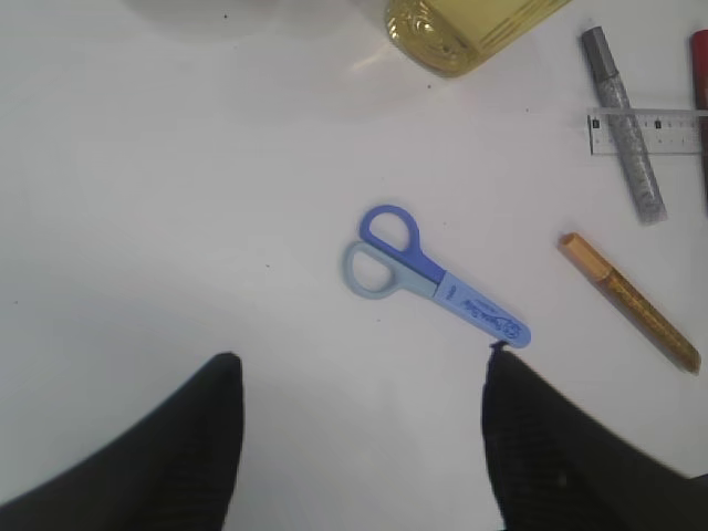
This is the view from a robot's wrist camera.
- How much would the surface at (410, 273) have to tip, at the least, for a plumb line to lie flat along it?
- Approximately 84°.
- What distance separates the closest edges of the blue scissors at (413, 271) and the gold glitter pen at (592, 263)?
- Approximately 5.1 cm.
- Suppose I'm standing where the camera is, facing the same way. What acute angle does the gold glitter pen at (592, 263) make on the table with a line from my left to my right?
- Approximately 39°.
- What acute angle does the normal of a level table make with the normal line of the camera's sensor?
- Approximately 19°.
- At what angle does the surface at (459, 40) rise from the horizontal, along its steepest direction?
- Approximately 85°.
